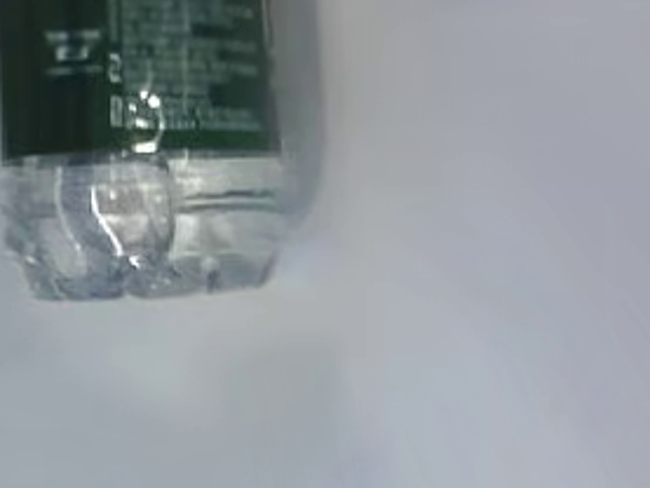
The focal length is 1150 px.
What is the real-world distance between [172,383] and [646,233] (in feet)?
0.40

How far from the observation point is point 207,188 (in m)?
0.23

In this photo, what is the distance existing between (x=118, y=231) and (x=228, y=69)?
3.9 centimetres

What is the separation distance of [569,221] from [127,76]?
105 mm

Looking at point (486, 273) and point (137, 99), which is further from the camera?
point (486, 273)

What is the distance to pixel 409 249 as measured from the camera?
27.5cm

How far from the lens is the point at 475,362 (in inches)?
10.73

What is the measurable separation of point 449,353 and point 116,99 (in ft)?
0.33

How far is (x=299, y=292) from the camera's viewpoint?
0.28m

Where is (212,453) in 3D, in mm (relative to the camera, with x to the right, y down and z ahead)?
(-28, 53, 291)

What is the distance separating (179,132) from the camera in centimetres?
23.0

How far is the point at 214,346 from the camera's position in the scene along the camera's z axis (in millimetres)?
289

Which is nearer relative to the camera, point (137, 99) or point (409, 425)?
point (137, 99)

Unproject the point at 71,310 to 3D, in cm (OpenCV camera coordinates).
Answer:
(-6.4, 1.7, 29.8)

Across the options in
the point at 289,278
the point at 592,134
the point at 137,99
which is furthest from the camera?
the point at 289,278

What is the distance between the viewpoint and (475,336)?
272mm

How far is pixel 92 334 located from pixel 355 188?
0.256 ft

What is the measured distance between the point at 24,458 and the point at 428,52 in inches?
5.78

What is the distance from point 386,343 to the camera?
0.911ft

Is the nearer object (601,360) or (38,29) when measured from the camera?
(38,29)

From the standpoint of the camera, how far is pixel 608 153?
0.26 metres

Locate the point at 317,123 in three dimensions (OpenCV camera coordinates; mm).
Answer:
(-2, -29, 279)

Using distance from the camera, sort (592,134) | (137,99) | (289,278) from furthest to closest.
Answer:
(289,278), (592,134), (137,99)
